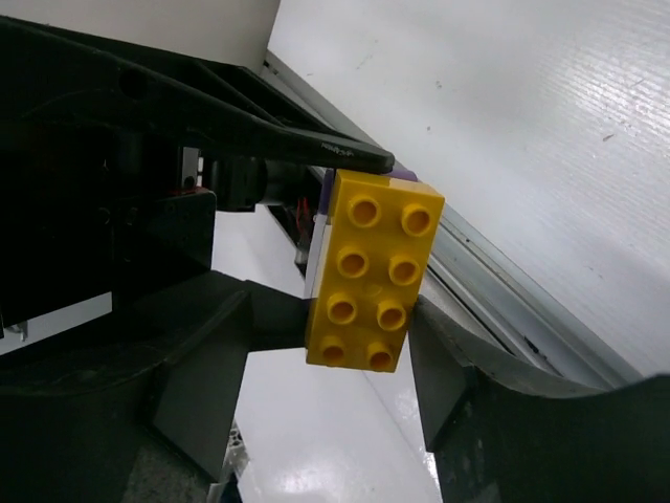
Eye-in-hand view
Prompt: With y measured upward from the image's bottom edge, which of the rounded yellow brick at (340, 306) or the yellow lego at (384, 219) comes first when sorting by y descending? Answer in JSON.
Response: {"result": "the yellow lego"}

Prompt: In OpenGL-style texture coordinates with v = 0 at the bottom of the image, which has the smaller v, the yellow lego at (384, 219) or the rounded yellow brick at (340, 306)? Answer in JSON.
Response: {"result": "the rounded yellow brick"}

